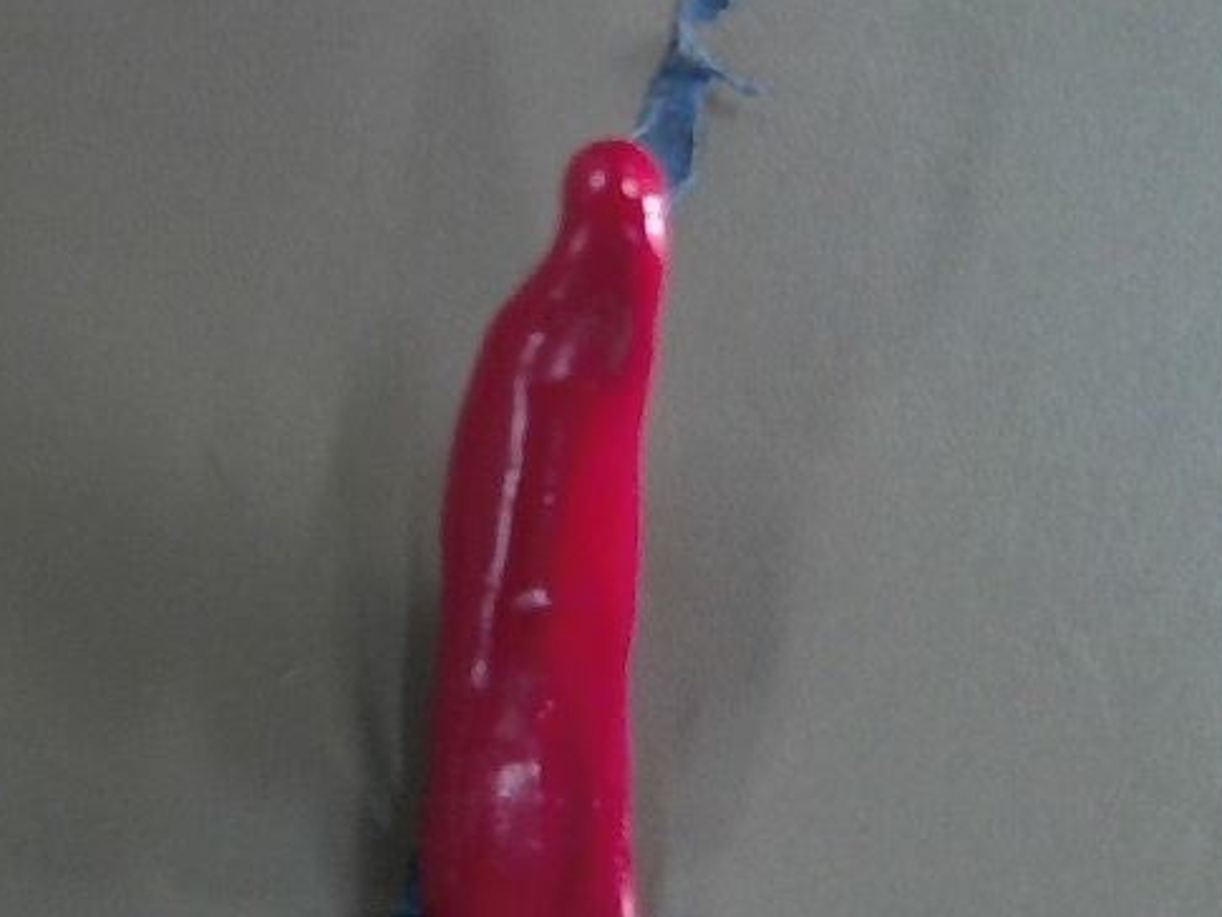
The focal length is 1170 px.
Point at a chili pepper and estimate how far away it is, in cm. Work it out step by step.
Pixel: (553, 583)
Edges: (442, 545), (641, 553)
Size in pixels = sqrt((641 - 442)^2 + (553 - 545)^2) = 199 px
True size: about 2.5 cm
Distance = focal length * true size / size in pixels = 1170 * 2.5 / 199 = 14.7 cm
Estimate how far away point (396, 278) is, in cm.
15.7
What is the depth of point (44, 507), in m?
0.156
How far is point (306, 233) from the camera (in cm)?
15.7
